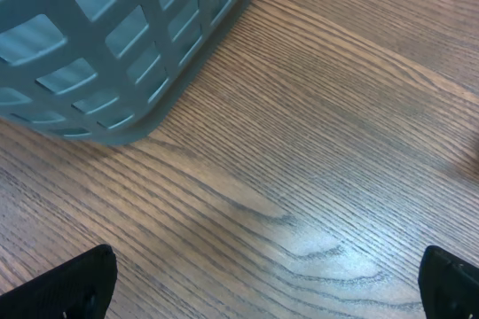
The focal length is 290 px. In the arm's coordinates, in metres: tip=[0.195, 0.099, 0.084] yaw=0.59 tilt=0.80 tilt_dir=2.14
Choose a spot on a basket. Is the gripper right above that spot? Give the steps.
Basket: pixel (83, 58)
Where the gripper would land: (258, 262)
Gap right in the picture ≈ -0.070 m
Gap up in the picture ≈ 0.075 m
Picture right, in the arm's axes = (cos(yaw), sin(yaw)) = (cos(0.59), sin(0.59)) = (0.831, 0.556)
Picture up, in the arm's axes = (-sin(yaw), cos(yaw)) = (-0.556, 0.831)
Move = gap right × picture right + gap up × picture up = -0.070 × (0.831, 0.556) + 0.075 × (-0.556, 0.831) = (-0.100, 0.023) m
New position = tip + move = (0.195, 0.099) + (-0.100, 0.023) = (0.095, 0.122) m
Length of the move = √((-0.100)² + 0.023²) = 0.103 m
Lined up (within 0.02 m)? 0.103 ≥ 0.02, so no
